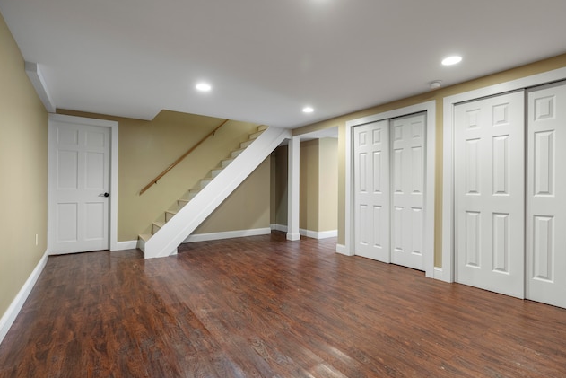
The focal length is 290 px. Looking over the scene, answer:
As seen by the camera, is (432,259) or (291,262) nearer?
(432,259)

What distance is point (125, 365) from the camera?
6.05 feet

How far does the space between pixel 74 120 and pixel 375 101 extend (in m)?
4.68

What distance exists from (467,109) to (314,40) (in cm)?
206

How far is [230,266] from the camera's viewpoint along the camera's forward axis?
4.16 m

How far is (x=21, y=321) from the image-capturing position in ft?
7.98

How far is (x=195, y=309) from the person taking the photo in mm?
2701

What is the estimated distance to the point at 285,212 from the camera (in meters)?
7.18

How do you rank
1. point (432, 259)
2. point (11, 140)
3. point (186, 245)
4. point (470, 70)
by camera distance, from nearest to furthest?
point (11, 140) → point (470, 70) → point (432, 259) → point (186, 245)

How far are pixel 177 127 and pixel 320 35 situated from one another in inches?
162

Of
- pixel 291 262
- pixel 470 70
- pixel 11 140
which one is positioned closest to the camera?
pixel 11 140

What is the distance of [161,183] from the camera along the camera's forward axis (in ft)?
18.2

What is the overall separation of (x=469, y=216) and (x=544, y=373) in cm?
183

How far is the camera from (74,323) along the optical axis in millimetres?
2417

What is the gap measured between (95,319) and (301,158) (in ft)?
16.7

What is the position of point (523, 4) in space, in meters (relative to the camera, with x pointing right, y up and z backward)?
(1.58, 1.21, -1.92)

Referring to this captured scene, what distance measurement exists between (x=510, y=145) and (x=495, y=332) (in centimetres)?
183

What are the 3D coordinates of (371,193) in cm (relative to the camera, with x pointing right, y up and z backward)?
(136, -7, -449)

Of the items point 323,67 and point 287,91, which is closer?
point 323,67

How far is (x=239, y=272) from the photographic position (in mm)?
3849

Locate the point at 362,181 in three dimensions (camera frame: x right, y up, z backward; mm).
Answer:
(1257, 113, -4615)

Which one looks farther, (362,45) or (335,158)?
(335,158)

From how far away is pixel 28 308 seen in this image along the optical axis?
270 centimetres
